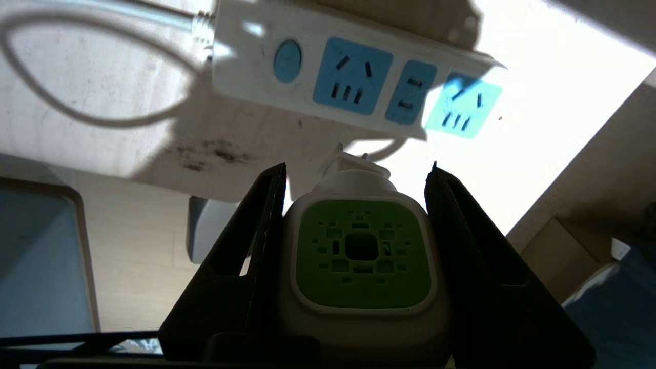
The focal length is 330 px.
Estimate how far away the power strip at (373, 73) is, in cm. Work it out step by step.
True size ≈ 15.3 cm
Edges: (214, 37), (495, 102)
Size in pixels = √((495 - 214)² + (102 - 37)²) = 288 px
Depth = focal length · true size / size in pixels = 330 · 15.3 / 288 = 17.5 cm
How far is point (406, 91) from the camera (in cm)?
17.6
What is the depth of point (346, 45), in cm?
16.4
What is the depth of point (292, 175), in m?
0.235
